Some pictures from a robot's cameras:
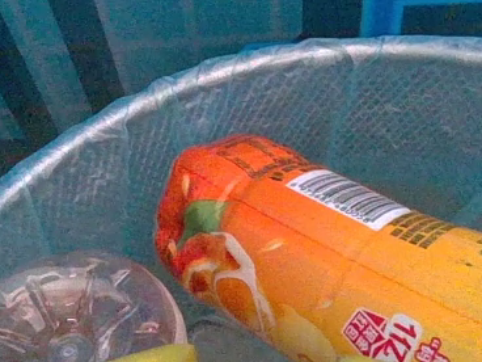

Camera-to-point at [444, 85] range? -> From where the picture was taken, the point at [444, 85] is about 18.1 centimeters away.
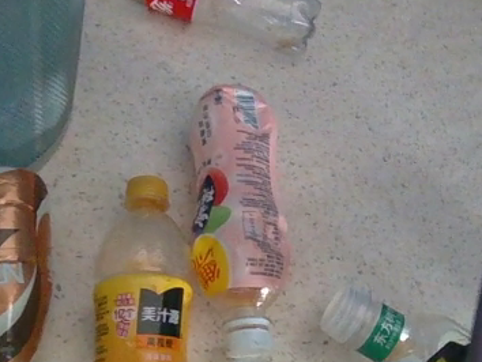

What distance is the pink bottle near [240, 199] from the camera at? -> The distance from the camera to the pink bottle near [240, 199] is 36.4 centimeters.
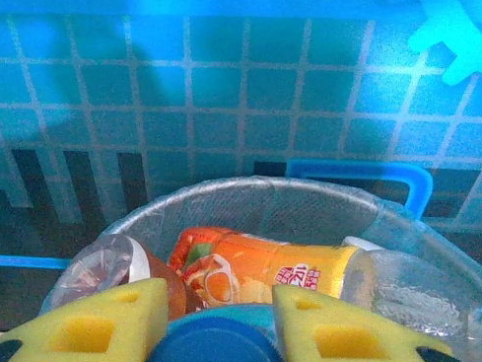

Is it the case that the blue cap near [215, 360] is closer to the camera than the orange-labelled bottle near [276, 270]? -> Yes.
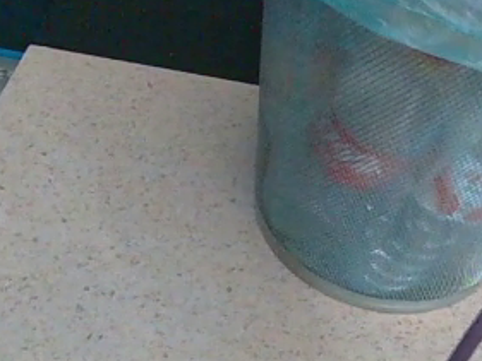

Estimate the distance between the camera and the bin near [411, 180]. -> The distance between the lens and the bin near [411, 180] is 38.8 centimeters.
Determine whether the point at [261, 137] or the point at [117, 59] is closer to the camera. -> In the comparison between the point at [261, 137] and the point at [117, 59], the closer to the camera is the point at [261, 137].
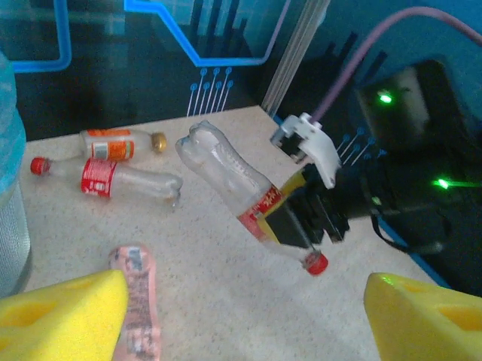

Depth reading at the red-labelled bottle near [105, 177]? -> The red-labelled bottle near [105, 177] appears at a camera distance of 47.8 centimeters.
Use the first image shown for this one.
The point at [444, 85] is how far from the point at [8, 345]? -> distance from the point at [8, 345] to the point at [444, 85] is roughly 16.0 centimeters
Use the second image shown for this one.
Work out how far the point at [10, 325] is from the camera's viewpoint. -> The scene depth at the point at [10, 325] is 30.0 centimeters.
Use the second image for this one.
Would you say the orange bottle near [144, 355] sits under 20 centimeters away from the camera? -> No.
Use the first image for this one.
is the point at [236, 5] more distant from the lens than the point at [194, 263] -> Yes.
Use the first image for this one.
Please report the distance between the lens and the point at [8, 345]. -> The scene depth at the point at [8, 345] is 12.8 centimeters.
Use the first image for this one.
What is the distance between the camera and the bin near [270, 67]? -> Along the camera's viewing axis, the bin near [270, 67] is 18.7 centimeters out.
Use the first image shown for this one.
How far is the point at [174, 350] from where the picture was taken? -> The camera's distance to the point at [174, 350] comes out to 8.9 centimeters.
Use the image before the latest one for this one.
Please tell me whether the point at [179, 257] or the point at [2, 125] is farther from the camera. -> Seen from the camera, of the point at [179, 257] and the point at [2, 125] the further one is the point at [2, 125].
